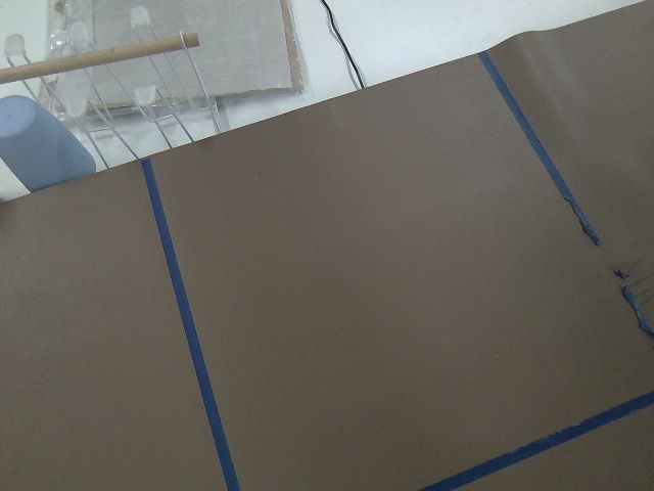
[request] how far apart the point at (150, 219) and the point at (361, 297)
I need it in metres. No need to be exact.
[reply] They're about 0.23 m apart.
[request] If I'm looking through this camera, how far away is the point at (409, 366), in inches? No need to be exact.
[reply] That's 17 in.
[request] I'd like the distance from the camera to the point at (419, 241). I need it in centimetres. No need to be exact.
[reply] Close to 48 cm.
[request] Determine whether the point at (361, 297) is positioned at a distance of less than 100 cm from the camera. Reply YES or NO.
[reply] YES.
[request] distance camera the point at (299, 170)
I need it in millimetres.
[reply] That's 506 mm.
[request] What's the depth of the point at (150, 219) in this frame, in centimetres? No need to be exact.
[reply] Looks like 49 cm.
